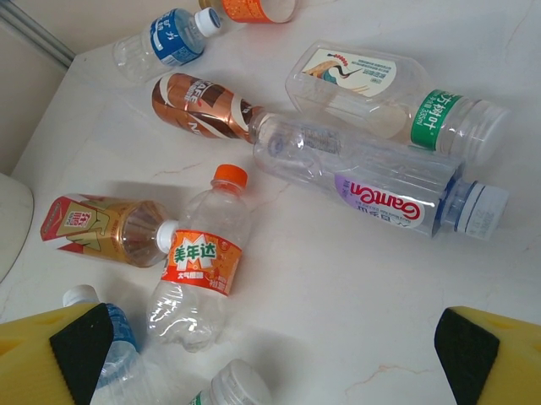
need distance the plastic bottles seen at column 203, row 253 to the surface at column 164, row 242 5.5 centimeters
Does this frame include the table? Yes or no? Yes
